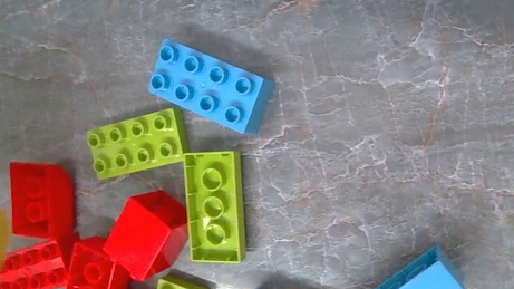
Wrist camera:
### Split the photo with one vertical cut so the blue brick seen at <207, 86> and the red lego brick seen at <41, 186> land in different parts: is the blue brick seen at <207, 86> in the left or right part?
right

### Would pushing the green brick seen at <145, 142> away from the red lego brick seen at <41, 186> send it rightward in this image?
yes

